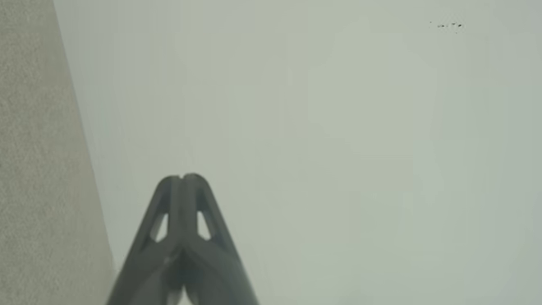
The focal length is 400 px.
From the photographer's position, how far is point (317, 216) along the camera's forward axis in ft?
2.707

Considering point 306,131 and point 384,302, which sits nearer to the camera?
point 306,131

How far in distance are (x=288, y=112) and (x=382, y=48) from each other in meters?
0.171

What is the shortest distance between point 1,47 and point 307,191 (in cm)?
61.6

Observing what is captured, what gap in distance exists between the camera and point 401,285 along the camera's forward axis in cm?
96.0

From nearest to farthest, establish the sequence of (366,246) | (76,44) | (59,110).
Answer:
(59,110), (76,44), (366,246)

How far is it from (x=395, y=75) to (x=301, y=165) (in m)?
0.215

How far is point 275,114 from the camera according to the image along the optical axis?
692 mm

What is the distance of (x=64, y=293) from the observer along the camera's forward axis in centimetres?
33.1

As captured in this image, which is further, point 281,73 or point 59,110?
point 281,73

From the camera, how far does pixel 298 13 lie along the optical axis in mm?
608

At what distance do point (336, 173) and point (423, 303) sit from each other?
447 mm

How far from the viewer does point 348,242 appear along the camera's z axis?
2.866 ft

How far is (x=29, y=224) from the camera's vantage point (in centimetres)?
27.1

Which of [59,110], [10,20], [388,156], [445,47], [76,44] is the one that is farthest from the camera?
[388,156]

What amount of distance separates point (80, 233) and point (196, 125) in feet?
1.098

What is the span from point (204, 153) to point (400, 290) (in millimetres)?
572

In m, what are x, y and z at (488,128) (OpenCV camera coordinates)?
(0.369, -0.042, 0.764)

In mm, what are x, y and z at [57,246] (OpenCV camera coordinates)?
(-182, 80, 321)

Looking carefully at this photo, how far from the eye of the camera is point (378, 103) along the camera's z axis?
708 mm

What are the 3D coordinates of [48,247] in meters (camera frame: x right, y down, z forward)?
(-0.180, 0.077, 0.304)

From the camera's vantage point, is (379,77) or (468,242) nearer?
(379,77)

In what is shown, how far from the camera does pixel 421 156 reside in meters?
0.779
